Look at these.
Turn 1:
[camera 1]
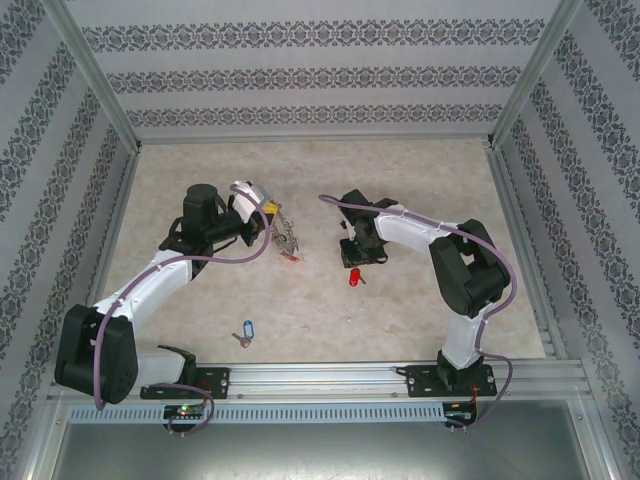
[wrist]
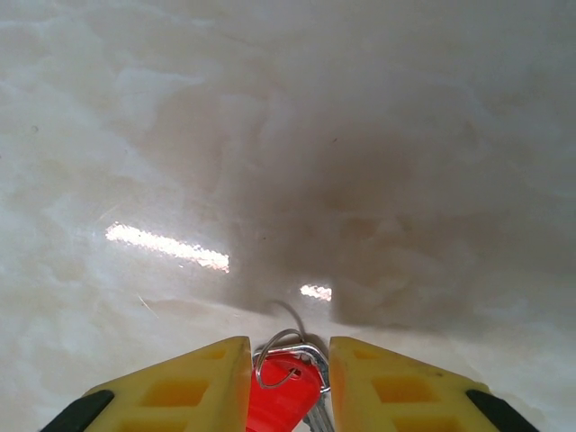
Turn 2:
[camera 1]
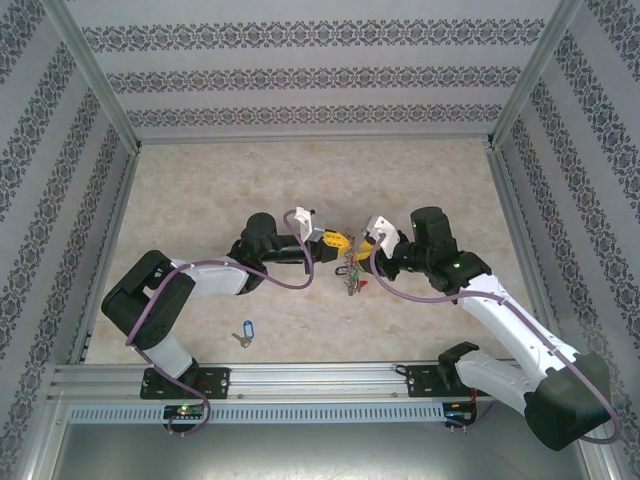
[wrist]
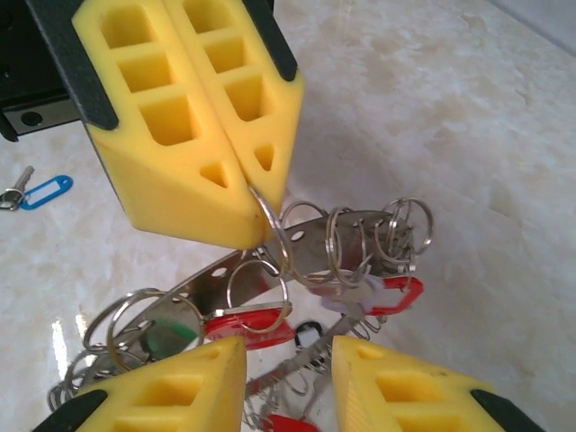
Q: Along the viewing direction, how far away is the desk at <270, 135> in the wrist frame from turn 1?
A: 9 centimeters
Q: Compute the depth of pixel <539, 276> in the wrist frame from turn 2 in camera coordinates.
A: 29 centimeters
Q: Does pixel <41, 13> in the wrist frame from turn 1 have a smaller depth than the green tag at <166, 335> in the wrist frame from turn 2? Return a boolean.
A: True
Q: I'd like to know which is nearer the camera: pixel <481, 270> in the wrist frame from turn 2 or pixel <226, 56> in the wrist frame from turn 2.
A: Pixel <226, 56> in the wrist frame from turn 2
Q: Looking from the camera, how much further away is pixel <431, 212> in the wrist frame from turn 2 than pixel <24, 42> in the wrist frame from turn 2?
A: 23 centimeters
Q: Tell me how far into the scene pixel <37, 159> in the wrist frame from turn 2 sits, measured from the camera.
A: 35 centimeters
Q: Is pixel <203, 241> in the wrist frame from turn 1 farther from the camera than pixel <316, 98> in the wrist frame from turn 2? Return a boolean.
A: False
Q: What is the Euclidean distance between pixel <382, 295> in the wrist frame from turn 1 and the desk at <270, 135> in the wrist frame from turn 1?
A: 5 centimeters
